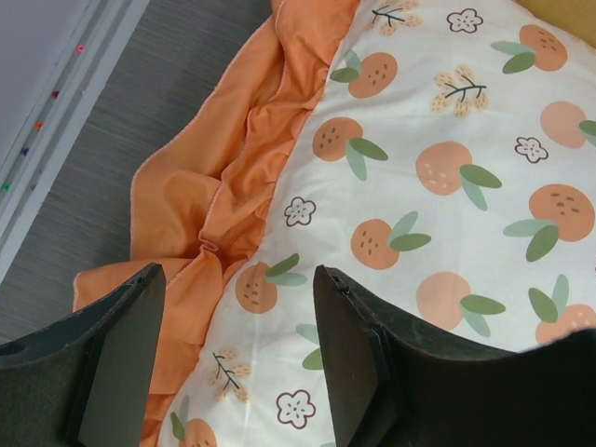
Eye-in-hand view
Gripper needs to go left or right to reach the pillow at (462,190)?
right

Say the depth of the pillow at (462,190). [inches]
10.2

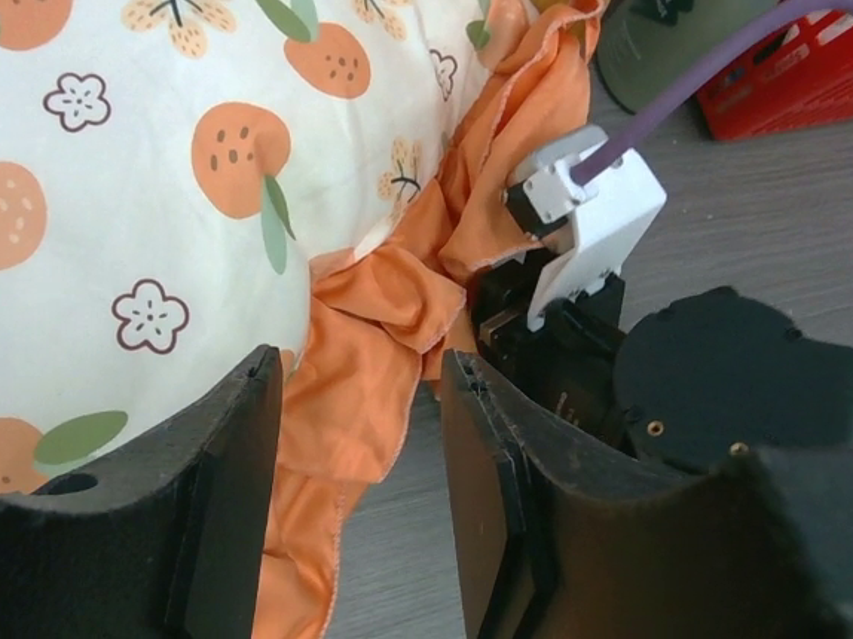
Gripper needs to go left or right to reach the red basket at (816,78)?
right

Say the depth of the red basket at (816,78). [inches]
15.8

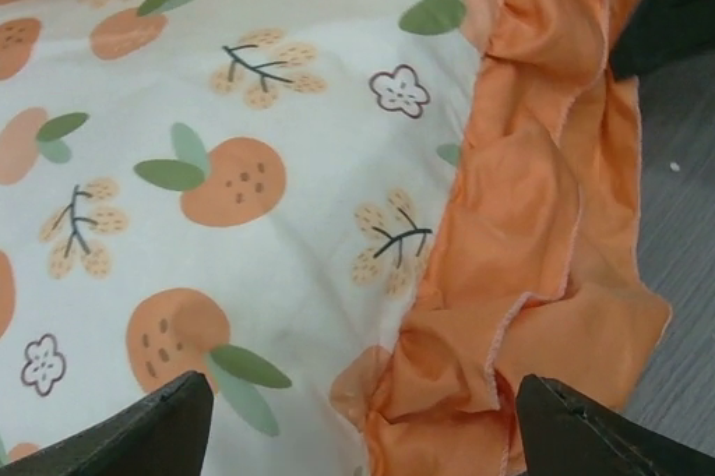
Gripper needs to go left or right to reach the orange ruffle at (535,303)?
right

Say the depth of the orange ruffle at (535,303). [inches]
8.5

